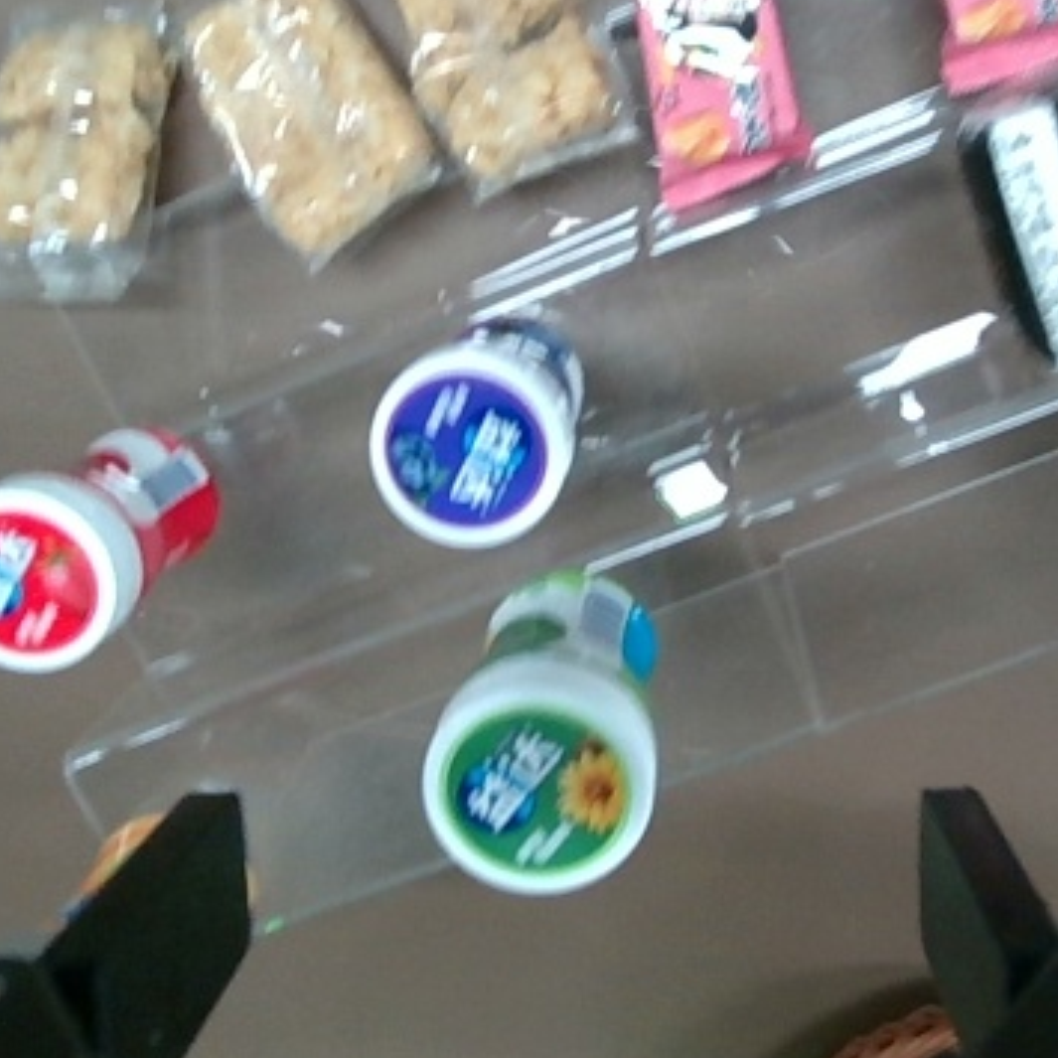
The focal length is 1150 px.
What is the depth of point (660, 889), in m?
0.53
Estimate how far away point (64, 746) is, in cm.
52.4
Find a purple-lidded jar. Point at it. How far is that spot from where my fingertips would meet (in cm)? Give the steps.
Where the fingertips would meet: at (593, 801), depth: about 15.5 cm
Purple-lidded jar: at (475, 433), depth: about 31.3 cm
Ahead = object depth - fingertip depth = 31.3 - 15.5 = 15.8 cm
Right of the fingertips: about -4.2 cm
Down from the fingertips: about -4.6 cm
Total distance = sqrt(ahead^2 + right^2 + down^2) = sqrt(15.8^2 + (-4.2)^2 + (-4.6)^2) = 17.0 cm
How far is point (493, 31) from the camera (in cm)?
42.2
